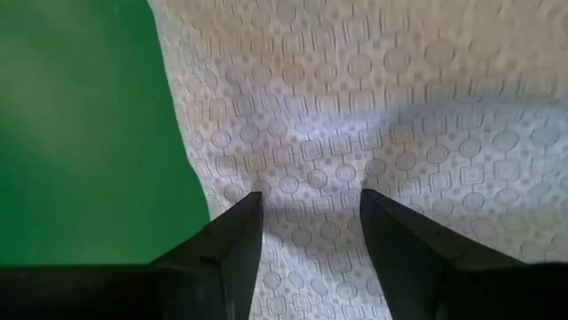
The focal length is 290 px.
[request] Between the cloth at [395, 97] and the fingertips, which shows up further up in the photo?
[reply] The cloth at [395, 97] is further up in the photo.
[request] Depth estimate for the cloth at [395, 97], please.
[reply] 10.3cm from the camera.
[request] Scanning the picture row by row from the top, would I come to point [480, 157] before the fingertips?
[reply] Yes.
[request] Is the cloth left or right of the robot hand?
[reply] I'd say right.
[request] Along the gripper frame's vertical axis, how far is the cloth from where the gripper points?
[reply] Moving 4.1cm up aligns it.
